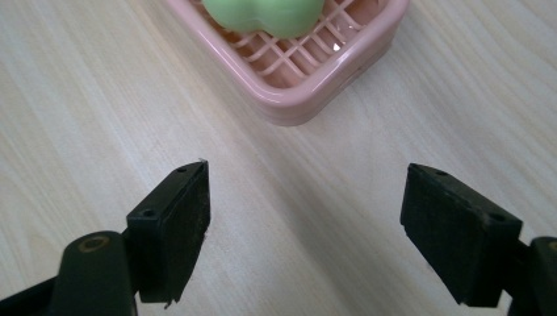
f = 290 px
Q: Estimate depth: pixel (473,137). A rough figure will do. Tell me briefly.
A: The camera is separated from pixel (473,137) by 0.14 m.
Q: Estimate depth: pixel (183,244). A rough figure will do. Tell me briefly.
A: The camera is separated from pixel (183,244) by 0.07 m.
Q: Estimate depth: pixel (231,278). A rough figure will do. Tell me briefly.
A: The camera is separated from pixel (231,278) by 0.15 m.
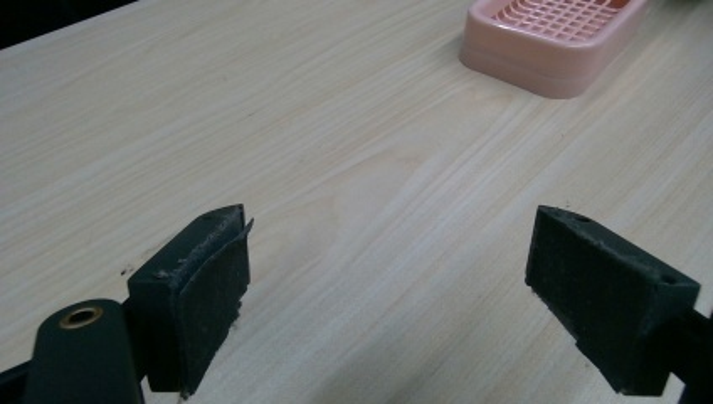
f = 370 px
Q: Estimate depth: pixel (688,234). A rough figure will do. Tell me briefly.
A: The camera is separated from pixel (688,234) by 0.16 m.
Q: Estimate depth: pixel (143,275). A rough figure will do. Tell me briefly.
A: The camera is separated from pixel (143,275) by 0.06 m.
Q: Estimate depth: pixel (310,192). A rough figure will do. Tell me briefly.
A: The camera is separated from pixel (310,192) by 0.20 m.
